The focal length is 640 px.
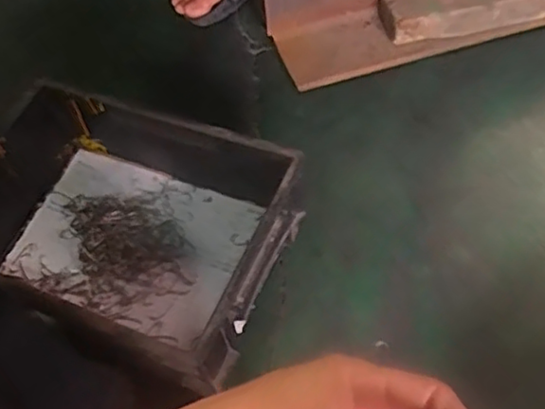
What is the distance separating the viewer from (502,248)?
0.724 meters

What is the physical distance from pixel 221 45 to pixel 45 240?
0.383 meters

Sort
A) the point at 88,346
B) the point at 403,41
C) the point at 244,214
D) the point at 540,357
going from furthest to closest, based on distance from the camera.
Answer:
the point at 403,41, the point at 244,214, the point at 540,357, the point at 88,346

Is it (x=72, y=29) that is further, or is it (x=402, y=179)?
(x=72, y=29)

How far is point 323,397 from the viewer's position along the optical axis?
239 mm

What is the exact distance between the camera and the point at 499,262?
0.715 meters

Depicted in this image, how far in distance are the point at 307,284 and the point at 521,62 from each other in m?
0.439

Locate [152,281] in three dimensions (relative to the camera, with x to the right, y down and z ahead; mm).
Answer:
(-138, 88, 728)

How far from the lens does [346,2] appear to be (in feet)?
2.961

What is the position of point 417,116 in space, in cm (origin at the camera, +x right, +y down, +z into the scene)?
(19.4, -11.7, 86.5)

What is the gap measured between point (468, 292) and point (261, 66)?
432 millimetres

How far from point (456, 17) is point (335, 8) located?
164 millimetres

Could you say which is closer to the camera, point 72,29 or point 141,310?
point 141,310

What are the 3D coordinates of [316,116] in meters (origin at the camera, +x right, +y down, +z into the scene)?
(0.059, -0.119, 0.878)

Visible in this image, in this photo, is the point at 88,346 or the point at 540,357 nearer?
the point at 88,346

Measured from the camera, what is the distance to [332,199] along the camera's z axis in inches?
30.12

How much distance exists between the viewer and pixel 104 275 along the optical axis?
28.75 inches

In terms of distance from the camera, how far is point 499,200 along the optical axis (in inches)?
29.97

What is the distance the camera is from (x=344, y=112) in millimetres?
873

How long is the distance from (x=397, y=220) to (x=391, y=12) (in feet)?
1.024

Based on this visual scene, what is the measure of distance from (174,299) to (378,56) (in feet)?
1.487

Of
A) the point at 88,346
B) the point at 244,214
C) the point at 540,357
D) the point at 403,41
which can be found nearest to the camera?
the point at 88,346

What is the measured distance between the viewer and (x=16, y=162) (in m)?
0.730
